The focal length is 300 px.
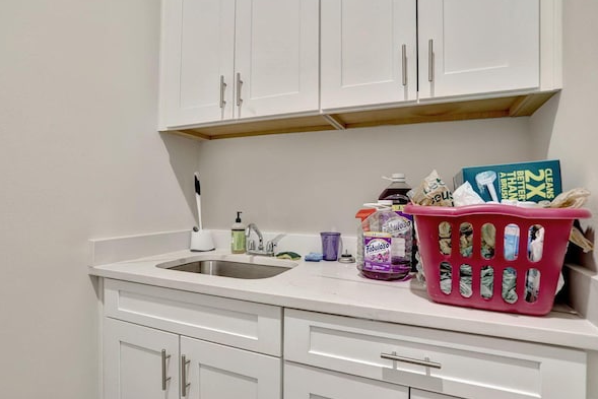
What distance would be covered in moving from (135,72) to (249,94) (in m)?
0.54

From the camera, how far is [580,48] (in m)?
0.77

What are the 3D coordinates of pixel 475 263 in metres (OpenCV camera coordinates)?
(0.42, 0.15, 0.71)

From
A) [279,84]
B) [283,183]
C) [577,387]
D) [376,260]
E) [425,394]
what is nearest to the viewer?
[577,387]

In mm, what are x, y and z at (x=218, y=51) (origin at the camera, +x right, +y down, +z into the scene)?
(-350, -649, 1351)

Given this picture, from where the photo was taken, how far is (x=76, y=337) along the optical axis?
116cm

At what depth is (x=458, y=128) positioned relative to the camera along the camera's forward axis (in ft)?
4.08

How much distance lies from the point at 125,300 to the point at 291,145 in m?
0.97

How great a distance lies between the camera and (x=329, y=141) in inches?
57.3

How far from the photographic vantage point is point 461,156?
48.6 inches

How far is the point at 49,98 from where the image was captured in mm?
1091

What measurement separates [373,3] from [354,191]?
73 cm

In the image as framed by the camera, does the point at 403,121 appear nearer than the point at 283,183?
Yes

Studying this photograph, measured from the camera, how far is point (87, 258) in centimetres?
120

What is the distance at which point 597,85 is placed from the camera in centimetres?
69

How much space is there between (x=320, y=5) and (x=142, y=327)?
136 centimetres

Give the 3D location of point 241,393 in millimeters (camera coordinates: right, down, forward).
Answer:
(-175, 590, 926)

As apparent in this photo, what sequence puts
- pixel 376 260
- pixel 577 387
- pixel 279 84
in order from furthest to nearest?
pixel 279 84, pixel 376 260, pixel 577 387

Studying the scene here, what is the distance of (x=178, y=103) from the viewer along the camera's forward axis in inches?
56.6

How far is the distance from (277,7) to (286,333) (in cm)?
121

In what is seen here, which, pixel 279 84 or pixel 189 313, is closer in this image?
pixel 189 313

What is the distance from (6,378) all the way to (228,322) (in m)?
0.72

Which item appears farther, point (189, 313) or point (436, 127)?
point (436, 127)
